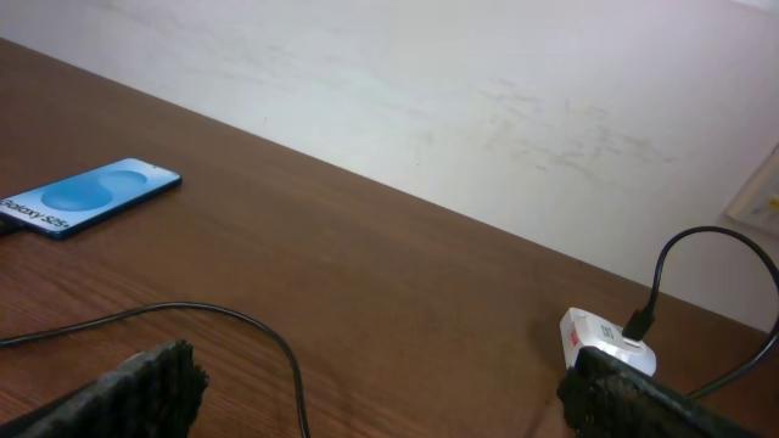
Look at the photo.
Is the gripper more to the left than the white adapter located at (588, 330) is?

Yes.

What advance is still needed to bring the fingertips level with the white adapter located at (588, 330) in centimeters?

20.7

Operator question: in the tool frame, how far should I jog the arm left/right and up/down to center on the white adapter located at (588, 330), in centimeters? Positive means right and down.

17.9, 16.6

